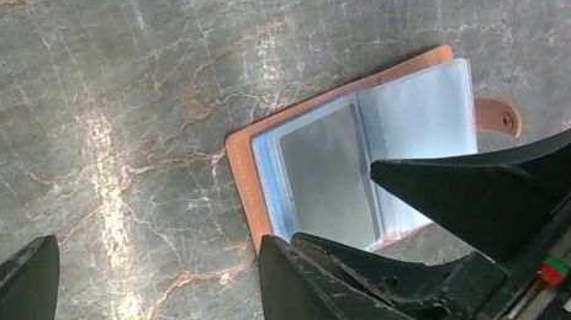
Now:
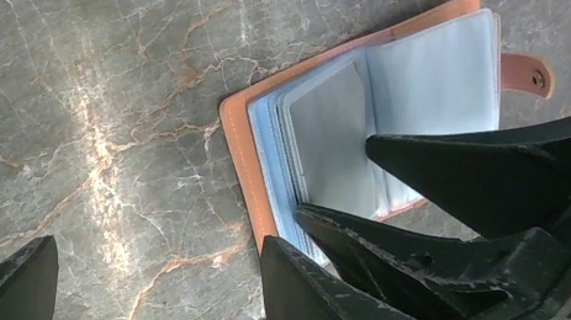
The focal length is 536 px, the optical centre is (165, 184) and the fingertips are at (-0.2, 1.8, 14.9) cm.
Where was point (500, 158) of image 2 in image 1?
[485, 177]
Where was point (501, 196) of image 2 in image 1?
[488, 213]
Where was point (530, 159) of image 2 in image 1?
[511, 177]
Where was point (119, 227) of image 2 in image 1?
[135, 242]
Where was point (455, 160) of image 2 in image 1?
[448, 180]
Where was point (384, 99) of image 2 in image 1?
[376, 136]
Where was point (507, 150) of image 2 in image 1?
[490, 170]
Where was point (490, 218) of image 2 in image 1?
[485, 234]
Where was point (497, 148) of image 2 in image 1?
[482, 168]
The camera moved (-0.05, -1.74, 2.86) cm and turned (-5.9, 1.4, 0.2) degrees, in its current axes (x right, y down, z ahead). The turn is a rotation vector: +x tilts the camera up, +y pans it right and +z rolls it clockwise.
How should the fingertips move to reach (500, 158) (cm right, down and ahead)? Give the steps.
Match in image 1: (485, 177)
Lens distortion: small
With the camera's turn undone = (485, 177) rotated by (5.9, -1.4, -0.2) degrees = (469, 121)
Shift in y = 121 - 158 = -37 px
Pixels from centre = 121 - 184 = -63 px
Depth = (focal length × move down - pixels from centre × move ahead) / shift = (536 × (-1.74) - (-63) × 2.86) / (-37) = (-932.64 - (-180.18)) / (-37) = -752.46 / (-37) = 20.3 cm
Right of the camera = (x - centre x) × depth / focal length = (500 - 165) × 20.3 / 536 = 12.7 cm
Down from the camera = (y - centre y) × depth / focal length = (158 - 184) × 20.3 / 536 = -1.0 cm
Offset = (right, down, depth) - fingertips = (12.7, -1.0, 20.3) - (-0.2, 1.8, 14.9) = (12.9, -2.8, 5.4) cm
Between the fingers? no
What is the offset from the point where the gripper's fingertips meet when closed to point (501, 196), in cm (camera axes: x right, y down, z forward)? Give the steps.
Match in image 1: (488, 213)
Lens distortion: small
With the camera's turn undone = (488, 213) rotated by (5.9, -1.4, -0.2) degrees = (470, 157)
Shift in y = 157 - 196 = -39 px
Pixels from centre = 157 - 184 = -27 px
Depth = (focal length × move down - pixels from centre × move ahead) / shift = (536 × (-1.74) - (-27) × 2.86) / (-39) = (-932.64 - (-77.22)) / (-39) = -855.42 / (-39) = 21.9 cm
Right of the camera ≈ 13.9 cm
Down from the camera ≈ 0.5 cm
Offset = (right, down, depth) - fingertips = (13.9, 0.5, 21.9) - (-0.2, 1.8, 14.9) = (14.1, -1.3, 7.0) cm
Between the fingers? no
